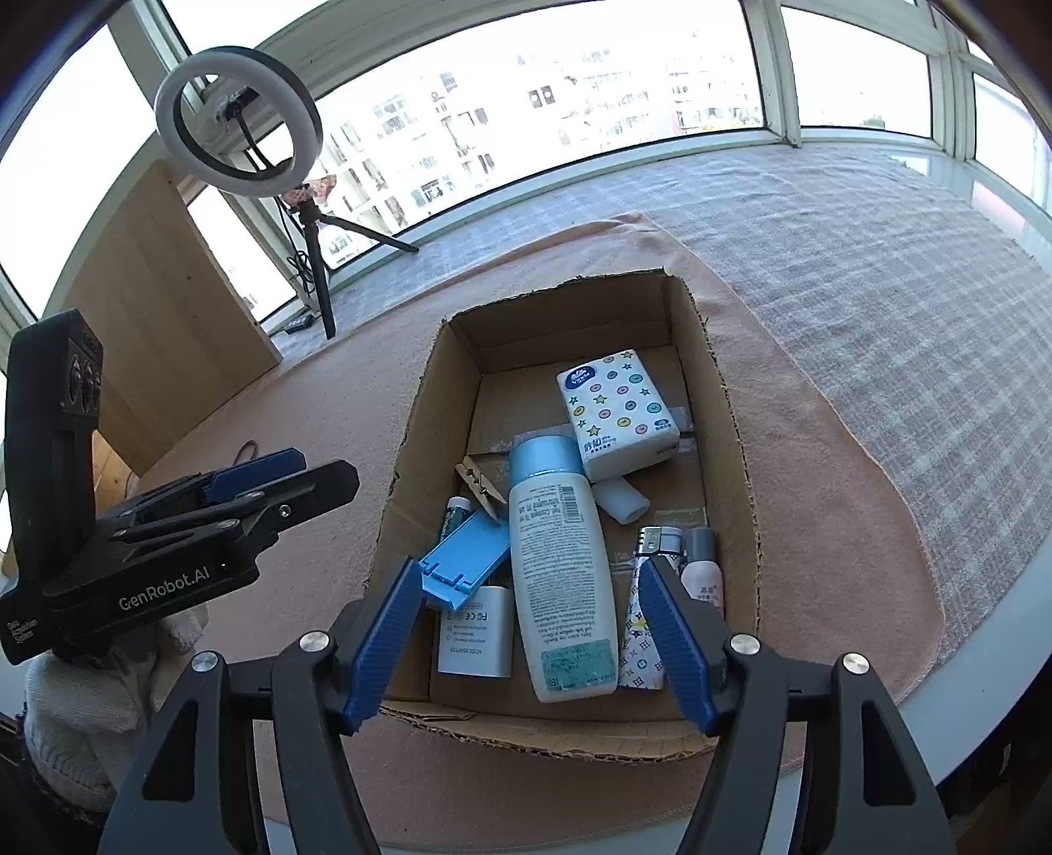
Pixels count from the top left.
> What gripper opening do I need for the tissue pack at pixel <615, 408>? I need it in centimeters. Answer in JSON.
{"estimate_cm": 5.3}
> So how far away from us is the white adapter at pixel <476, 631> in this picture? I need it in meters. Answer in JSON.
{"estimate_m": 0.185}
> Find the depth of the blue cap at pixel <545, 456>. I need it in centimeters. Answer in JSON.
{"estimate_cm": 22.6}
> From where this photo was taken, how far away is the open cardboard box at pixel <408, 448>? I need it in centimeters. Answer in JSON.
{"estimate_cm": 22.8}
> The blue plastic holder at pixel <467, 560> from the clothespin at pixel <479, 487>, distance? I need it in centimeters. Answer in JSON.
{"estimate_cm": 5.1}
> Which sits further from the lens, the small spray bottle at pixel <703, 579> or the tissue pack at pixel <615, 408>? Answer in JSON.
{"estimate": "tissue pack"}
